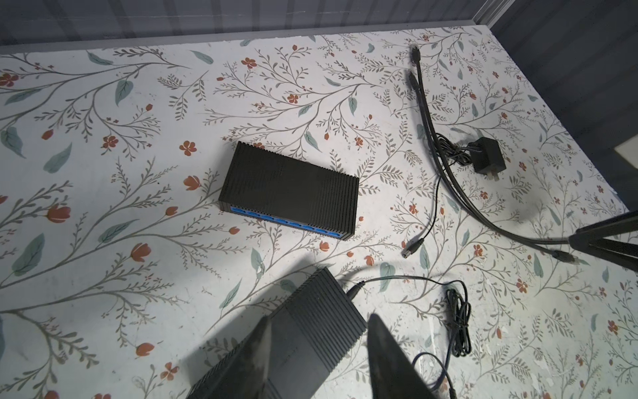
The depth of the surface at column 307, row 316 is 198 millimetres.
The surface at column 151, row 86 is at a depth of 259 millimetres.
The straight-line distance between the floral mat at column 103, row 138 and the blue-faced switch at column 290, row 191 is 195 millimetres.
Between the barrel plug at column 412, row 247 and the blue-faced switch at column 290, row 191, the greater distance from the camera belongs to the barrel plug.
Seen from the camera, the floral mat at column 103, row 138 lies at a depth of 226 millimetres.
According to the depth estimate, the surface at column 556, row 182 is 410 millimetres from the camera.
